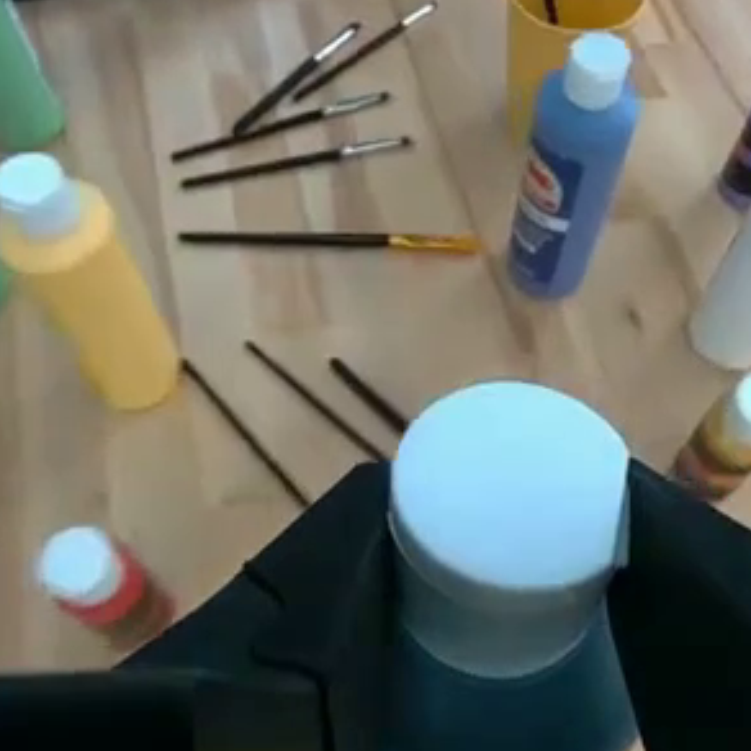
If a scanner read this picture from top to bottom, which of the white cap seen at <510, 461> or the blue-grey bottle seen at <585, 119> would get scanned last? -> the white cap
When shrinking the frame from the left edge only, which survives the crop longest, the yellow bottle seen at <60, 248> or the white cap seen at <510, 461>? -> the white cap
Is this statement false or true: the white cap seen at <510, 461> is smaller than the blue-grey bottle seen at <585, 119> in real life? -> true
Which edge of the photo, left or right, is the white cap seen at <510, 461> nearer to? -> right
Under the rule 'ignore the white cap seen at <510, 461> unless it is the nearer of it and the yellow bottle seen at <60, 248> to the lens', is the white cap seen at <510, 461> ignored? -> no
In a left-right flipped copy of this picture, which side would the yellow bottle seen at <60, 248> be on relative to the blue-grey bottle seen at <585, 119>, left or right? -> right
